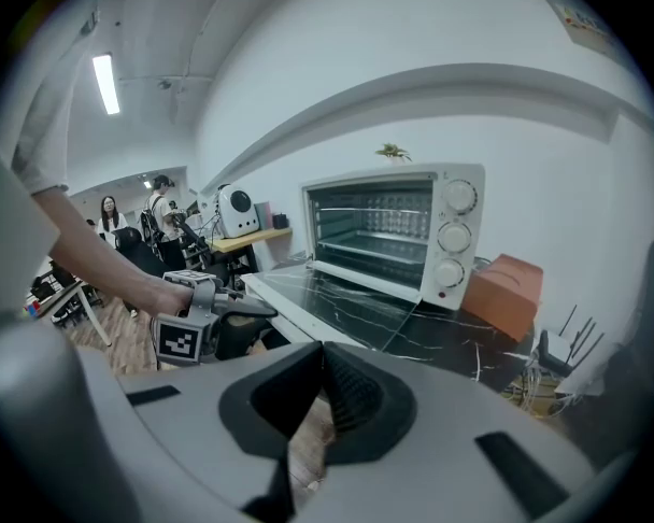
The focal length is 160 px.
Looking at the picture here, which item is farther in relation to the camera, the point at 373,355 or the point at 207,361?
the point at 207,361

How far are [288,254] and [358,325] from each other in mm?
1321

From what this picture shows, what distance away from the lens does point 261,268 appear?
6.717ft

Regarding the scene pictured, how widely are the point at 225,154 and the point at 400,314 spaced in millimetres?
2224

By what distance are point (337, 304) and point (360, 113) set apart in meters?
0.961

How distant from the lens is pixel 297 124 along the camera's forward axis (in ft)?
2.899

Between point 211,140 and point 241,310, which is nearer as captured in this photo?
point 241,310

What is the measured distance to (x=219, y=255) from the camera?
162.2 cm

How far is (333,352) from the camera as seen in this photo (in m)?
0.091

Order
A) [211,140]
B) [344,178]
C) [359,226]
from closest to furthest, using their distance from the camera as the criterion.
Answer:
[344,178] → [359,226] → [211,140]

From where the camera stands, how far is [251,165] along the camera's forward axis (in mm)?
1458

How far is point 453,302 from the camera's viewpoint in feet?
0.803

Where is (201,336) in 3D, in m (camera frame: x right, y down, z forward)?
(-0.144, 0.086, 0.149)

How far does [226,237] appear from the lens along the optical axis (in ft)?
3.837

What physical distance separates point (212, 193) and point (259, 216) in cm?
215.3

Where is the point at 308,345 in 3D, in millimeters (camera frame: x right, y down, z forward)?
(-12, 55, 98)

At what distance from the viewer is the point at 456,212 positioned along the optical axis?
0.201 meters

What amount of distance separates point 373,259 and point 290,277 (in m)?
0.255

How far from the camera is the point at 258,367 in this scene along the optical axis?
0.226 ft

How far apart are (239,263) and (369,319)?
7.114 feet

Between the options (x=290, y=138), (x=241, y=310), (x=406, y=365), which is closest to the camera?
(x=406, y=365)

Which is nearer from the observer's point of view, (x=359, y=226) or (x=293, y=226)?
(x=359, y=226)

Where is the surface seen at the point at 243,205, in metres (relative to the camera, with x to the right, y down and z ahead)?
(-0.654, -0.444, 1.152)
